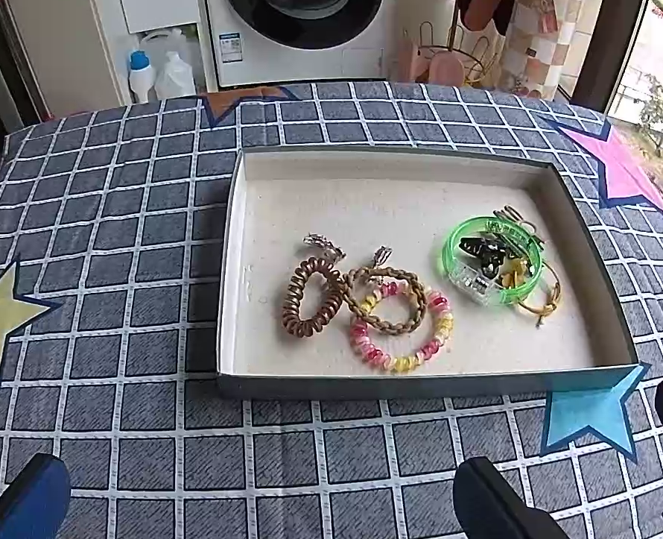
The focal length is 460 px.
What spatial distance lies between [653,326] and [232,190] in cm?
37.9

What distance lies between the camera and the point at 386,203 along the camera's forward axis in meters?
0.39

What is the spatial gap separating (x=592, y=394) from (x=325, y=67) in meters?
1.43

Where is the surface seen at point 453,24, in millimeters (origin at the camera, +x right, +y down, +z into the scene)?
(426, -811, 1340)

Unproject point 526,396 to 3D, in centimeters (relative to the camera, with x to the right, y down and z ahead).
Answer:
(13.8, 8.3, 29.1)

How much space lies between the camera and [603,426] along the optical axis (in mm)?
279

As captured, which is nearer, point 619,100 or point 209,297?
point 209,297

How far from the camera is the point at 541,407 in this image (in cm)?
28.7

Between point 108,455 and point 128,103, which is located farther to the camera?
point 128,103

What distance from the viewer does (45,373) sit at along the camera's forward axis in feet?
0.91

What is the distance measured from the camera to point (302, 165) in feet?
1.30

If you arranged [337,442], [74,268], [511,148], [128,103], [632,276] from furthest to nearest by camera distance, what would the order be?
1. [128,103]
2. [511,148]
3. [632,276]
4. [74,268]
5. [337,442]

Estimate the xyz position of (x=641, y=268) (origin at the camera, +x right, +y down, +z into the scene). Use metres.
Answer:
(0.304, -0.011, 0.375)

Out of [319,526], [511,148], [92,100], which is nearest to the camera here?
[319,526]

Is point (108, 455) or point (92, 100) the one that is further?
point (92, 100)

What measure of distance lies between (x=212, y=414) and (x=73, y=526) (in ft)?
0.38

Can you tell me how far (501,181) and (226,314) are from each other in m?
0.29

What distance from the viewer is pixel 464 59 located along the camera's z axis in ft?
4.49

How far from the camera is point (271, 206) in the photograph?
0.38 metres

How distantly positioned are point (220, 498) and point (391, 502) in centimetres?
10.2

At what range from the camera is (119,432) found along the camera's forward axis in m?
0.26

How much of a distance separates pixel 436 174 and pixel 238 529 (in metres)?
0.33

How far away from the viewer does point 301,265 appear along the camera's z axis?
1.047 feet
